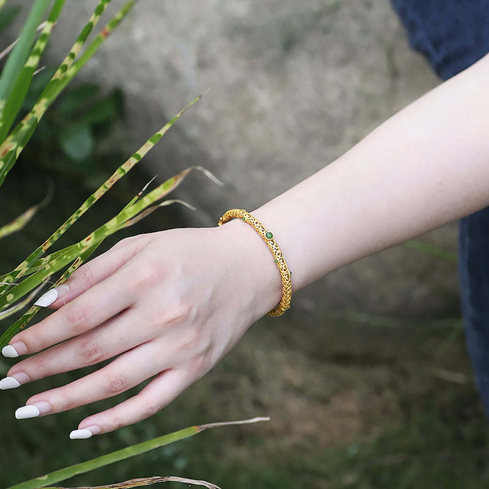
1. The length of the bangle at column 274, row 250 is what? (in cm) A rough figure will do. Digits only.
6
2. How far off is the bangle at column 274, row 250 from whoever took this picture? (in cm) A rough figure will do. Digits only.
46
